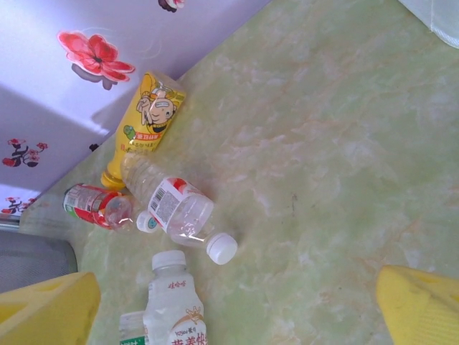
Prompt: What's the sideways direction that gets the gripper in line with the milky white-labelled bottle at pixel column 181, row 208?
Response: Left.

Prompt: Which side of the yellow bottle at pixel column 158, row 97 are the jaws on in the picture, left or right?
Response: Right.

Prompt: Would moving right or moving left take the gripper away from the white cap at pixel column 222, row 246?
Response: Right.

